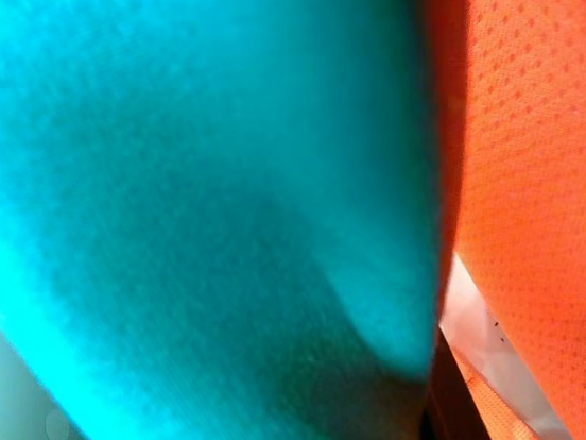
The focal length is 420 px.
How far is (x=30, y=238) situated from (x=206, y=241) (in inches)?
0.74

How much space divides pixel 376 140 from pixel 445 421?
0.149 feet

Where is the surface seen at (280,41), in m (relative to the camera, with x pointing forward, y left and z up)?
(0.047, 0.001, 0.020)

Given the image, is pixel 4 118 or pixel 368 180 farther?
pixel 368 180

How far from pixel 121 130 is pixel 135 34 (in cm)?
1.0

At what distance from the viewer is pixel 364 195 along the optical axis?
0.181 ft

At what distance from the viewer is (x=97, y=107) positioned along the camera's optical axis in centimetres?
4.5

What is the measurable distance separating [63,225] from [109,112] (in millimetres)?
14

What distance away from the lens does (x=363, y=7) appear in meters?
0.046

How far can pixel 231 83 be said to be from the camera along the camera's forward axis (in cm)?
4.8

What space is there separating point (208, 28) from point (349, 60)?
0.66 inches

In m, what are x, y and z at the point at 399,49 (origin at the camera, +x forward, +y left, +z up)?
(0.051, -0.013, 0.021)

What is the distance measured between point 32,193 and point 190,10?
2.5 cm

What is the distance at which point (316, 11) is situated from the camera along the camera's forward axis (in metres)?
0.046

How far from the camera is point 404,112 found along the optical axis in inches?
2.17

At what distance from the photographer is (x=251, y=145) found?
0.161ft

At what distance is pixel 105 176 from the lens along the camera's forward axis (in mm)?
47

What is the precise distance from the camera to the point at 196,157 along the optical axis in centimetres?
4.8

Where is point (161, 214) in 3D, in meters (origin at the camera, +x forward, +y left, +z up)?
(0.049, 0.015, 0.001)
